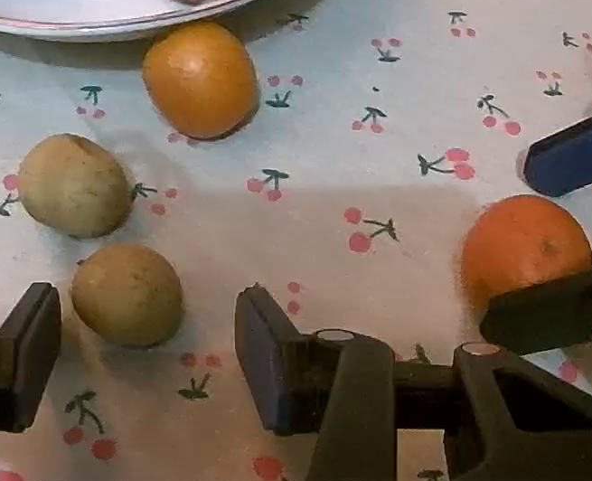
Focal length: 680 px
ok so pixel <502, 454> and pixel <206, 374>, which one is further away from the camera in this shot pixel <206, 374>
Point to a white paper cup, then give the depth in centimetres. Not visible.
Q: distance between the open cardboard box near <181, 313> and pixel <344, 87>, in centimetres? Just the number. Not found.
